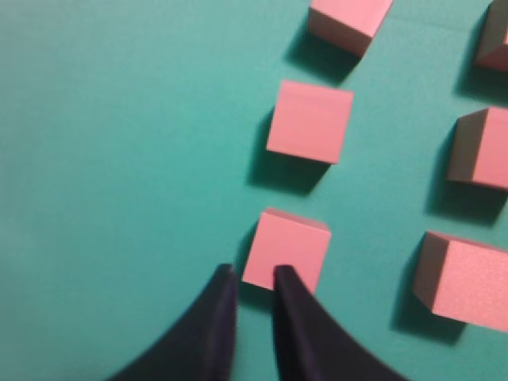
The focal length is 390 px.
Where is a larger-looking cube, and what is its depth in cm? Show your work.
Position in the image: (469, 278)
Opposite edges: (456, 319), (475, 242)
Size in the image = sqrt((475 - 456)**2 + (319 - 242)**2) = 79 px
Actual size ~ 3.1 cm
Distance = focal length * actual size / size in the image = 390 * 3.1 / 79 = 15.3 cm
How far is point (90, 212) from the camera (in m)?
0.197
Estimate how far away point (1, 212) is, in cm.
20.3
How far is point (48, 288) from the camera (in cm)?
20.0
